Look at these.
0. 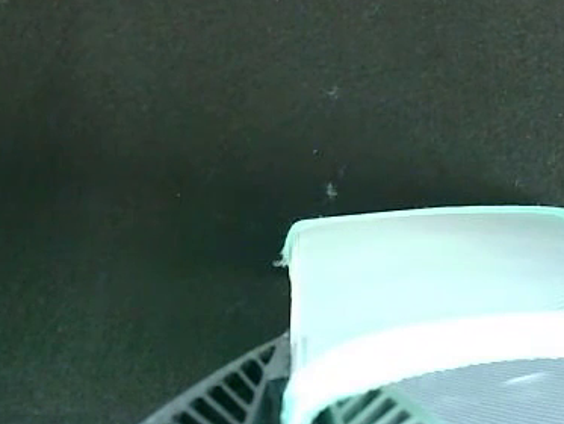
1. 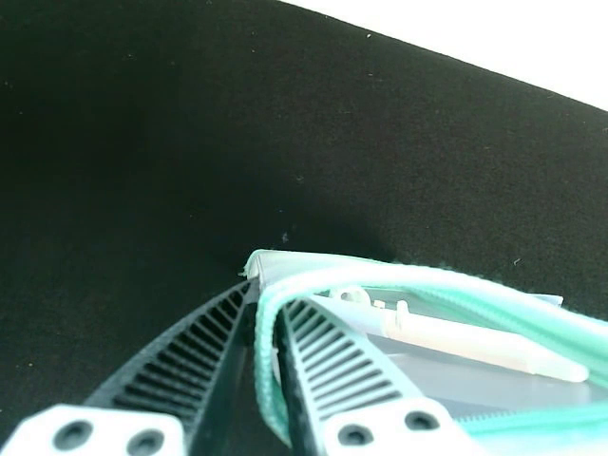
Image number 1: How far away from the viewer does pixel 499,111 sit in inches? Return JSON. {"answer_in": 10.2}
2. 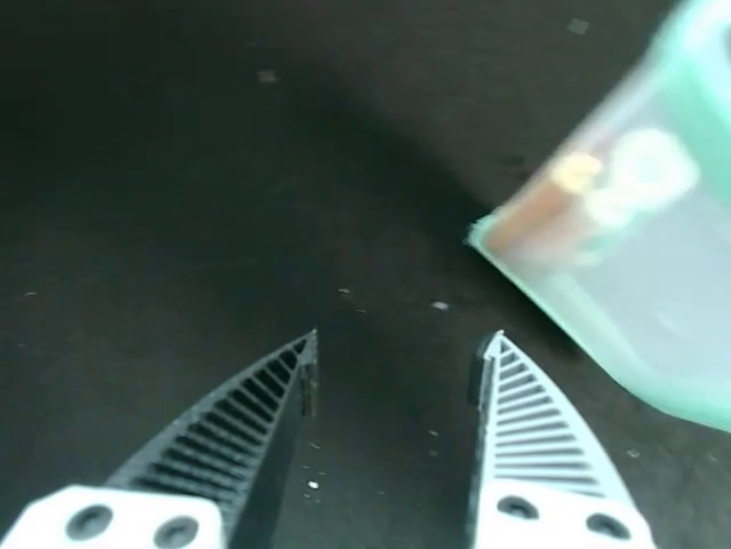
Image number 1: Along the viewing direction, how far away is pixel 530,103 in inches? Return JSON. {"answer_in": 10.3}
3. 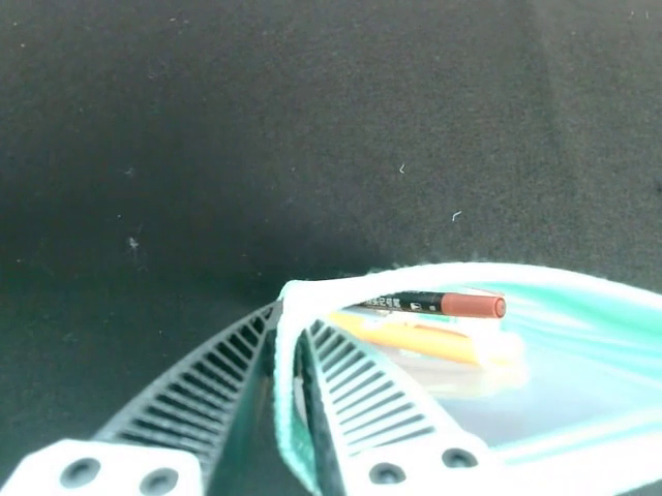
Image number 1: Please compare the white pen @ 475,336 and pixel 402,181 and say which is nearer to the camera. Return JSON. {"answer": "white pen @ 475,336"}
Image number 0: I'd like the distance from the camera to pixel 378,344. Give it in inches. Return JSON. {"answer_in": 4.3}
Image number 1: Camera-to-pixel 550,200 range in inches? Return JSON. {"answer_in": 10.5}
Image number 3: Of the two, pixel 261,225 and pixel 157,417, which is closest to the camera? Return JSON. {"answer": "pixel 157,417"}
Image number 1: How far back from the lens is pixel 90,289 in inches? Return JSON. {"answer_in": 9.0}
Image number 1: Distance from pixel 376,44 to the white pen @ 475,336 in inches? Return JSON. {"answer_in": 6.6}
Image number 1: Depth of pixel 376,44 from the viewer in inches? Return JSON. {"answer_in": 9.7}
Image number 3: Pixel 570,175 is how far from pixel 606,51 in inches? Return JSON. {"answer_in": 2.7}
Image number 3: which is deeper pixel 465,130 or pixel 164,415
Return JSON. {"answer": "pixel 465,130"}
